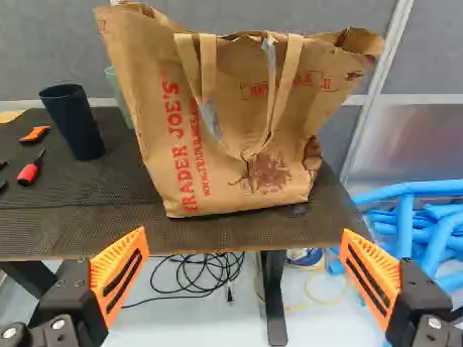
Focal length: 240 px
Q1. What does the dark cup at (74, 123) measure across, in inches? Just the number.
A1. 3

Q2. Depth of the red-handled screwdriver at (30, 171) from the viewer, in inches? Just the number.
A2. 21

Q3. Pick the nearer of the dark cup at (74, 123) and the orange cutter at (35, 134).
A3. dark cup

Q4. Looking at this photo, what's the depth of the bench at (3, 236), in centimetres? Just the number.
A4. 43

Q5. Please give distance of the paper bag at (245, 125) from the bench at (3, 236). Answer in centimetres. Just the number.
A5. 48

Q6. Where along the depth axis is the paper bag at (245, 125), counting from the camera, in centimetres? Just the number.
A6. 41

